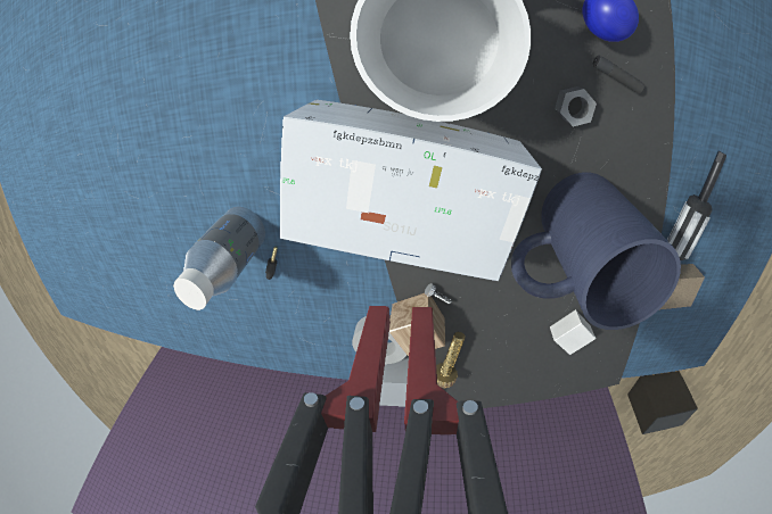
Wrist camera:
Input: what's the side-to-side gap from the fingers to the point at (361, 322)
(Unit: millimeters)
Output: 57 mm left, roughly.
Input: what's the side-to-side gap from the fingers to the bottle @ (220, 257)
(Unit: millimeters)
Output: 147 mm left, roughly.
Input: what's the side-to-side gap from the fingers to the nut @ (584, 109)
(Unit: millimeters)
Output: 125 mm right, roughly.
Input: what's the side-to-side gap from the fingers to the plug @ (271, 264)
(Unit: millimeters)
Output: 138 mm left, roughly.
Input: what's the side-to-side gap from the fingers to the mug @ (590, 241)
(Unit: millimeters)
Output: 110 mm right, roughly.
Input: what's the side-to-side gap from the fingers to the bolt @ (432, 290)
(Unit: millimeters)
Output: 14 mm right, roughly.
